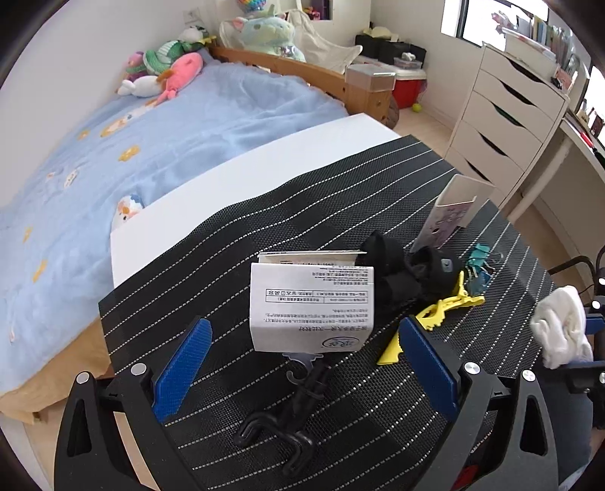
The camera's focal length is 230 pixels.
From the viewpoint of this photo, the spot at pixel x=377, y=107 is 32.3 centimetres away.
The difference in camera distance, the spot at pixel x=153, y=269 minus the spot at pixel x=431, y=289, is 4.4 centimetres.
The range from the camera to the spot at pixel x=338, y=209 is 20.6 centimetres.
